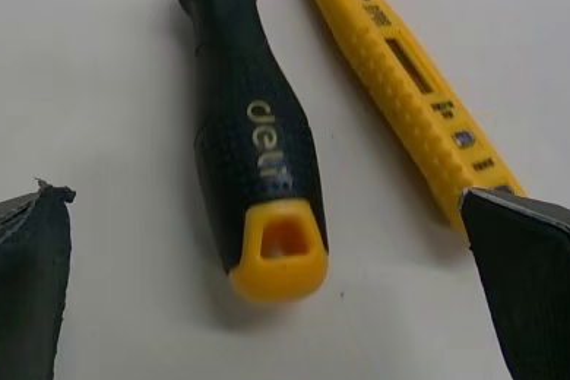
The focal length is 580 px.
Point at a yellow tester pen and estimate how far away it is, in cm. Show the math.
Location: (393, 69)
Opposite edges: (343, 56), (399, 16)
Apparent size = √((399 - 343)² + (56 - 16)²) = 69 px
True size ≈ 1.7 cm
Distance from the camera = focal length × true size / apparent size = 580 × 1.7 / 69 = 14.3 cm
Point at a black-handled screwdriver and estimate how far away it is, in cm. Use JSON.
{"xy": [249, 151], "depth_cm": 12.3}
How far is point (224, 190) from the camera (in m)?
0.122
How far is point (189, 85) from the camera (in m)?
0.140
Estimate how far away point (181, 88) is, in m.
0.139
